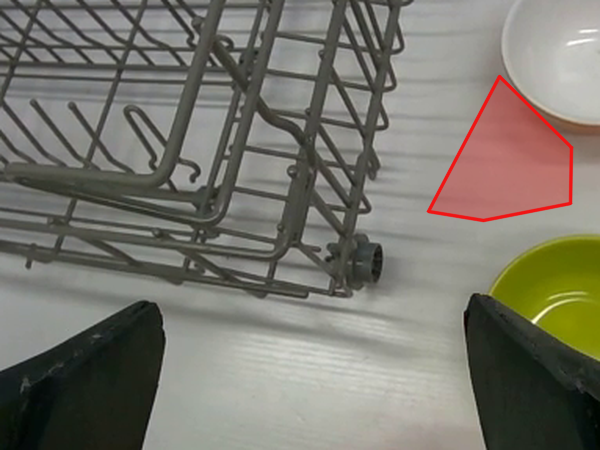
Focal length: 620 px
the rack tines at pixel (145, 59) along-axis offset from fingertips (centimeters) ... 33.7
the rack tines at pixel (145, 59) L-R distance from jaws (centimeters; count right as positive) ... -14.3
